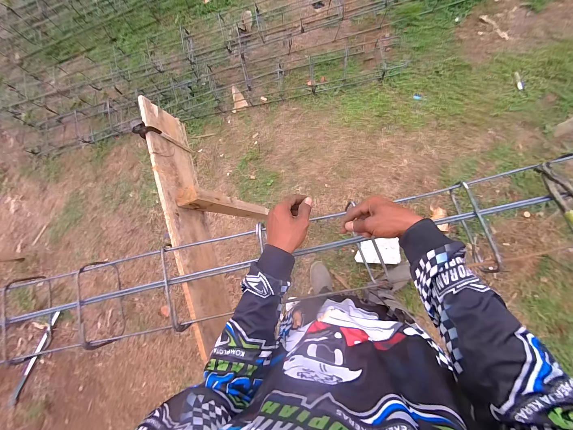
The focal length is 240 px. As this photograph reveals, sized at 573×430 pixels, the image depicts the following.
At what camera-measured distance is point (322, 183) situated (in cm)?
134.8

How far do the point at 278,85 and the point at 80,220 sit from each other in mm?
1439

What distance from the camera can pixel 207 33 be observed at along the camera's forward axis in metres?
1.514

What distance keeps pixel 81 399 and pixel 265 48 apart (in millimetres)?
2203

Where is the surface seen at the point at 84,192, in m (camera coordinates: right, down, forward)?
(-1.239, -0.136, 1.503)

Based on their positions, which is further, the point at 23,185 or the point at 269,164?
the point at 23,185

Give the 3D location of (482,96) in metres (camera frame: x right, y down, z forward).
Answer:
(0.999, -0.604, 1.247)

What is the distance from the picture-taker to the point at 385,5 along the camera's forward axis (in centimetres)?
133.1

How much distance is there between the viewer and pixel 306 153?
4.471 ft

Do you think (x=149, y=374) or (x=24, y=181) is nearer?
(x=149, y=374)

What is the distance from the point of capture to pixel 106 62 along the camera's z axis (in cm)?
143.8

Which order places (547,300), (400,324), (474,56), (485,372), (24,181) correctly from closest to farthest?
(485,372) < (400,324) < (547,300) < (474,56) < (24,181)

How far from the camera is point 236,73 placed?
4.876 feet

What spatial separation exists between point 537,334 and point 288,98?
1.718 metres

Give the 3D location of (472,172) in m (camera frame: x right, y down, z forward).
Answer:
(0.935, -0.215, 1.231)

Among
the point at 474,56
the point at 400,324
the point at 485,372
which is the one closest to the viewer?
the point at 485,372

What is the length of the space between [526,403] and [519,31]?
177.1cm

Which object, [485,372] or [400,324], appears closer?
[485,372]

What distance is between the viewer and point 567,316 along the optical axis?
1.111m

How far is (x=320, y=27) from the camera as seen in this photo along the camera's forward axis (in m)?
1.390

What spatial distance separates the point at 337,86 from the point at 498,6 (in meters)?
0.871

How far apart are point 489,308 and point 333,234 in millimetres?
978

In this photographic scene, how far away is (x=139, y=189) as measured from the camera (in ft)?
4.804
